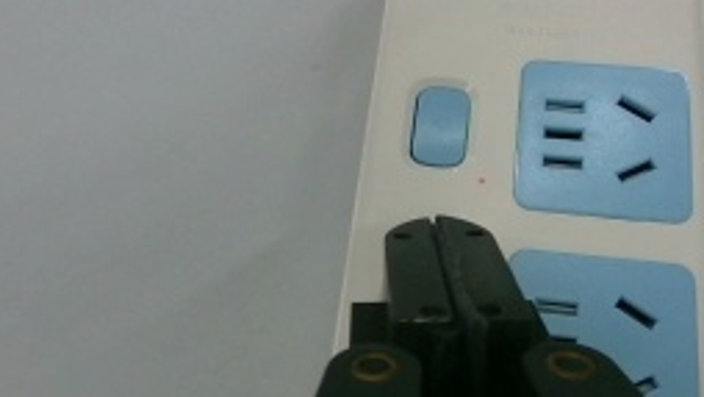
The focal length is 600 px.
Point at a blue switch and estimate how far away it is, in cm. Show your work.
Location: (442, 126)
Opposite edges: (414, 126), (467, 126)
Apparent span = 467 - 414 = 53 px
Physical span ≈ 1.1 cm
Depth = focal length · physical span / apparent span = 600 · 1.1 / 53 = 12.5 cm
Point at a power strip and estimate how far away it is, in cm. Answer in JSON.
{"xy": [544, 48], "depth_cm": 12.9}
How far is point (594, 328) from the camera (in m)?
0.110
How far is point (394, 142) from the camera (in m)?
0.125
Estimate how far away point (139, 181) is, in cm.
15.8
